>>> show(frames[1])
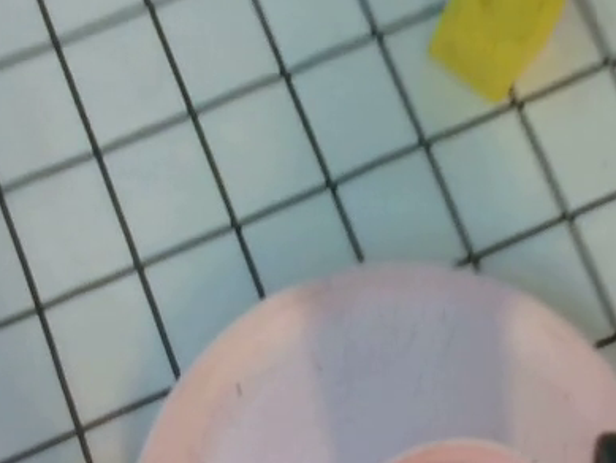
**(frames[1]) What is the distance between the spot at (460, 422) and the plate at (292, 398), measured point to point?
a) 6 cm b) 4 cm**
a) 6 cm

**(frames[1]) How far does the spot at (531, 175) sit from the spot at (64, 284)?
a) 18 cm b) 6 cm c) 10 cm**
a) 18 cm

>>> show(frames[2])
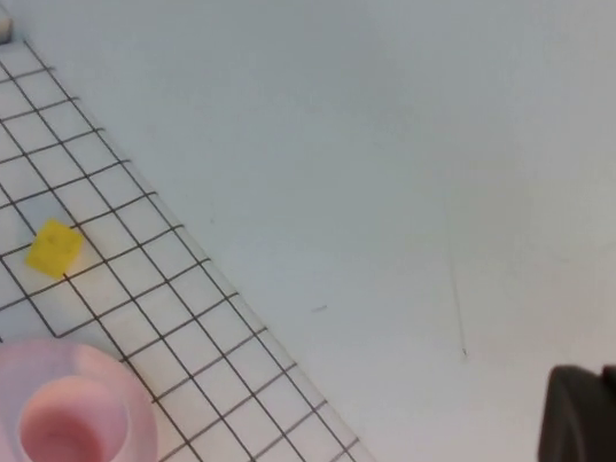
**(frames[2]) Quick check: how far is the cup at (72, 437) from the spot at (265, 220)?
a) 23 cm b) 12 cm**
a) 23 cm

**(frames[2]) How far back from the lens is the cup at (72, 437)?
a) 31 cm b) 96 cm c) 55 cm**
c) 55 cm

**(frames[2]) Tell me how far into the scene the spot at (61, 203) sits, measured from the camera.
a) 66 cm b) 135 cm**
a) 66 cm

